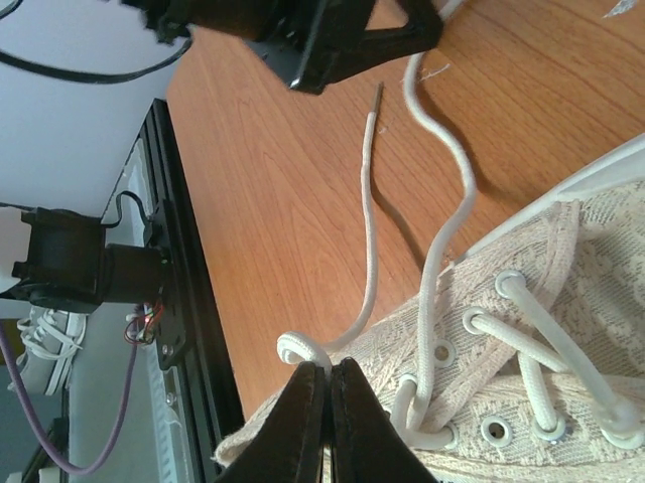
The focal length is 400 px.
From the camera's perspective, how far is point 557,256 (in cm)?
11.3

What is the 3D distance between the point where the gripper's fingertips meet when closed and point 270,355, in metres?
0.201

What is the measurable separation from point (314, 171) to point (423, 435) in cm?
19.5

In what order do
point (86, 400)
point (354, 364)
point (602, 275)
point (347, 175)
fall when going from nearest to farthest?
point (354, 364) → point (602, 275) → point (347, 175) → point (86, 400)

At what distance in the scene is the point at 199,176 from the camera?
1.387ft

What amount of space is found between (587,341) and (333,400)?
92 millimetres

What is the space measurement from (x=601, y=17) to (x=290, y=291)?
22.1cm

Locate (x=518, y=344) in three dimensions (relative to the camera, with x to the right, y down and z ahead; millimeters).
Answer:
(57, 30, 113)

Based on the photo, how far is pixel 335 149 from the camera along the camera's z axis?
26.6 centimetres

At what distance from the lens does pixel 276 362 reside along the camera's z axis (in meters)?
0.279

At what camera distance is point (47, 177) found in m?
0.649

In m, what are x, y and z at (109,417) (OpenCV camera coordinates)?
(-0.291, 0.240, 0.532)

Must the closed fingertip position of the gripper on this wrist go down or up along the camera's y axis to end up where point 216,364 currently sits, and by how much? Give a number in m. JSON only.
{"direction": "down", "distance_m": 0.076}

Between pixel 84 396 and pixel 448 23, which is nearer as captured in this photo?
pixel 448 23

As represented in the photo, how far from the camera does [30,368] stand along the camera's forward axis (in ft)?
2.328

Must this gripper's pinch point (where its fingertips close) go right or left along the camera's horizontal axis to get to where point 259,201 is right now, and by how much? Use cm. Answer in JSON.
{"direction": "left", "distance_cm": 5.3}

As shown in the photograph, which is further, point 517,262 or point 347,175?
point 347,175

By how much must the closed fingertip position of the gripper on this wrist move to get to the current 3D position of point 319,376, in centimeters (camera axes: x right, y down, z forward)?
(-0.2, -0.6, -1.4)

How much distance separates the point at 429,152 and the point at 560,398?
0.451 ft

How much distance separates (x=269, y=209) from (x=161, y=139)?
0.309 meters

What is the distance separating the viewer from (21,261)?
0.327 meters

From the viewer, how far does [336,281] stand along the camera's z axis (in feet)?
0.811

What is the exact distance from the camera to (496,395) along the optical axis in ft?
0.386

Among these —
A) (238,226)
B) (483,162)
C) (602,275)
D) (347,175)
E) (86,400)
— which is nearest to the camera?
(602,275)

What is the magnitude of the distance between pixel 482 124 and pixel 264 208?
0.182 m

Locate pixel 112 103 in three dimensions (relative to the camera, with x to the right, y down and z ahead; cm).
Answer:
(-31.8, -20.8, 59.0)

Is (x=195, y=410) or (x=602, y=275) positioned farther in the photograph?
(x=195, y=410)
